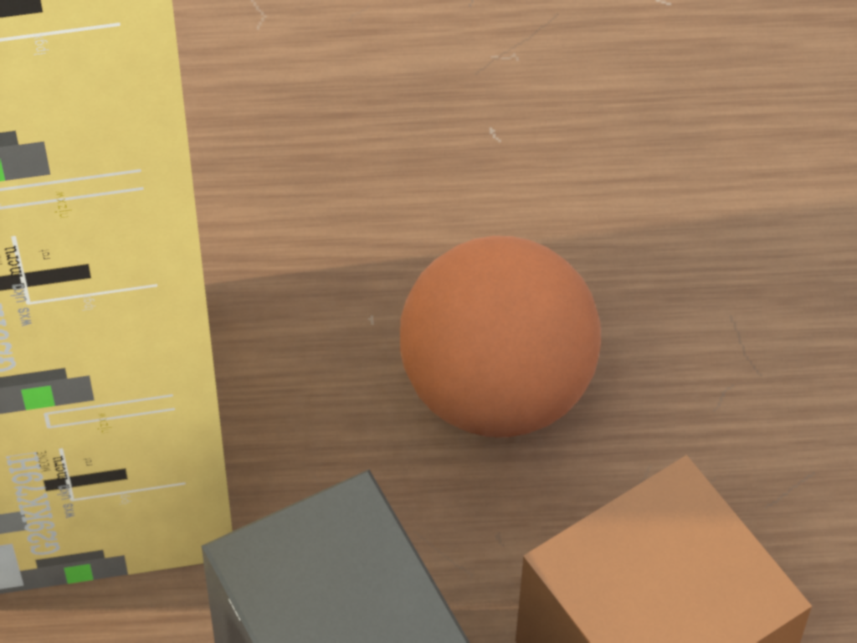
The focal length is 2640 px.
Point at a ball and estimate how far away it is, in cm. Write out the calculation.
Pixel: (500, 336)
Edges: (400, 336), (600, 336)
Size in the image = 600 − 400 = 200 px
Real size ≈ 4.2 cm
Depth = focal length × real size / size in the image = 2640 × 4.2 / 200 = 55.4 cm
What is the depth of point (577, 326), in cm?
54.6
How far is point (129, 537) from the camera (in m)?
0.539
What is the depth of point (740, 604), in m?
0.509
